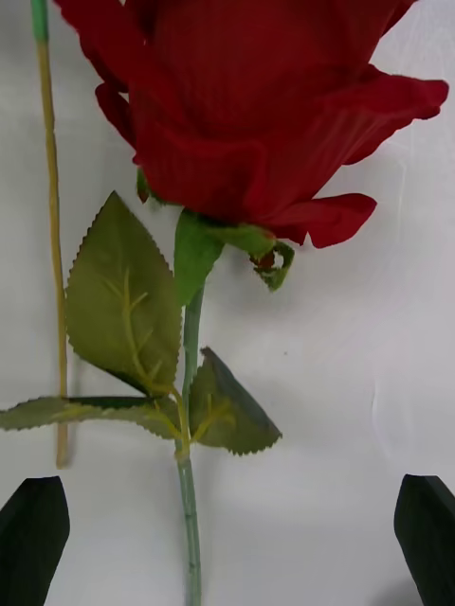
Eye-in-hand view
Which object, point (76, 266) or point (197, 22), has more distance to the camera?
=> point (76, 266)
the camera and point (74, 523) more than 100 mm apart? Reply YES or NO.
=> YES
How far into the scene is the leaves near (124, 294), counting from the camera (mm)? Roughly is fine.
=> approximately 132 mm
